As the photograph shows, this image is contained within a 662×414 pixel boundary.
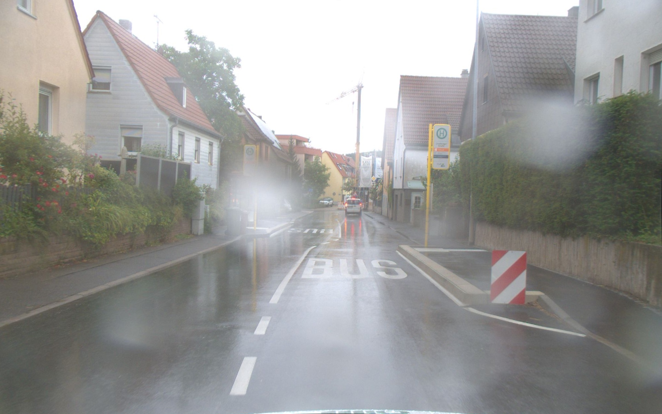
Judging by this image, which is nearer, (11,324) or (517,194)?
(11,324)

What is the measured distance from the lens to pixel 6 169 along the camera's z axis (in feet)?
37.3

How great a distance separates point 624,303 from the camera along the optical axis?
307 inches

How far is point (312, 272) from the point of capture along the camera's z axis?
39.6 ft

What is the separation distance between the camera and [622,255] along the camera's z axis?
890 cm

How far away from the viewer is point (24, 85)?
1333cm

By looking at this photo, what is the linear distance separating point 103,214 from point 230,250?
9.70 meters

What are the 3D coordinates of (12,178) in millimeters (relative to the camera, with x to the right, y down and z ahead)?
(-6174, -461, 10614)

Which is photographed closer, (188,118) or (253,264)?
(253,264)

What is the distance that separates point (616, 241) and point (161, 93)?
21976 millimetres

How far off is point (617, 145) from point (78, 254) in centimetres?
1076

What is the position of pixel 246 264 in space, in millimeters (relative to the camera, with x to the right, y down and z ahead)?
(-3728, 2364, 22907)

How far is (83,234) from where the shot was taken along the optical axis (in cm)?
1209

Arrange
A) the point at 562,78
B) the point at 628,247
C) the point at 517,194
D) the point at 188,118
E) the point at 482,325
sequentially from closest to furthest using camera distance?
the point at 482,325 → the point at 628,247 → the point at 517,194 → the point at 562,78 → the point at 188,118

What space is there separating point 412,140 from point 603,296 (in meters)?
31.6

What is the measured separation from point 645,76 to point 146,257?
12.3 meters

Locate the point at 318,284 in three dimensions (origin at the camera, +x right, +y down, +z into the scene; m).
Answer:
(-0.34, 1.42, 10.30)

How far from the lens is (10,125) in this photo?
10.9 meters

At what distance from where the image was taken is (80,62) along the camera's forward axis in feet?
52.4

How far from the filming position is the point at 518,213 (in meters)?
13.4

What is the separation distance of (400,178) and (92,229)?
31508 millimetres

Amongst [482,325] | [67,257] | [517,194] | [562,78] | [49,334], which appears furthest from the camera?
[562,78]

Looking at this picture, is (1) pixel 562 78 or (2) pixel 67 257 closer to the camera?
(2) pixel 67 257
